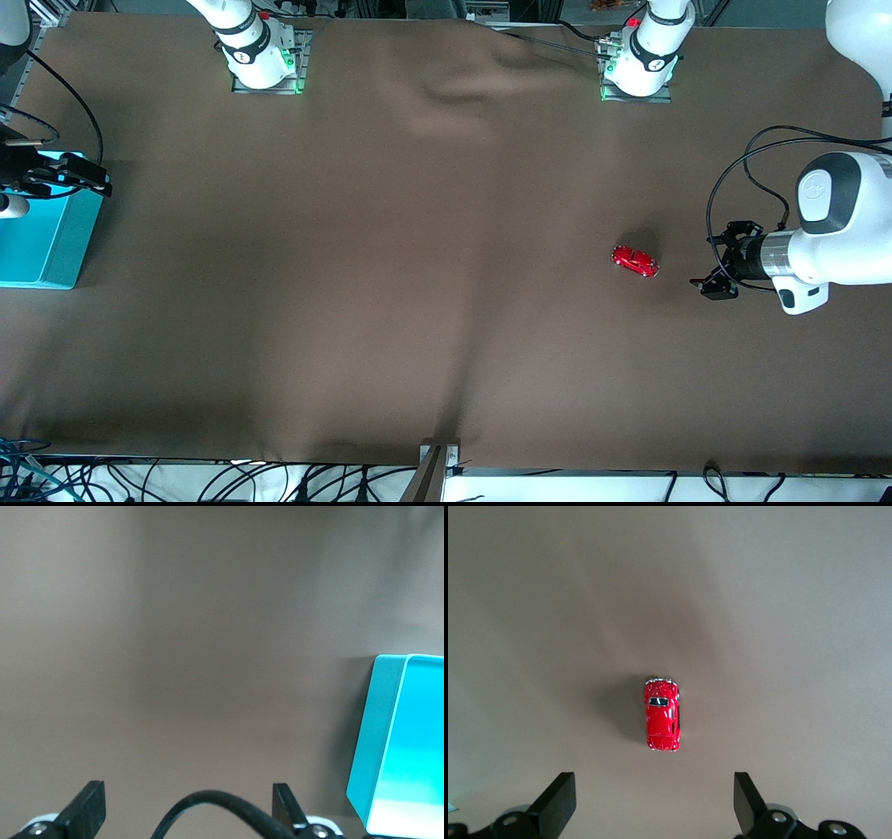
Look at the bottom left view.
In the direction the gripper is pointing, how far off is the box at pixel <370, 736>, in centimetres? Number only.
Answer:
30.5
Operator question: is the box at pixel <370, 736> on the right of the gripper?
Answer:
yes
